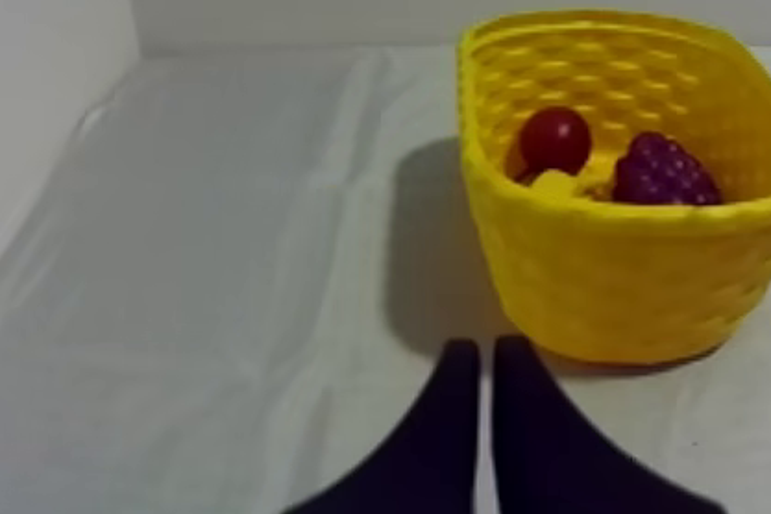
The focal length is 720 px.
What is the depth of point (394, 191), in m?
0.49
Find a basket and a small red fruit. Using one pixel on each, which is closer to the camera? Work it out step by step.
Basket: at (631, 281), depth ≈ 30.5 cm
Small red fruit: at (553, 139), depth ≈ 46.4 cm
Depths: 30.5 < 46.4
Answer: basket
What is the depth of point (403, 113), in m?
0.57
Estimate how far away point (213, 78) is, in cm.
64.9
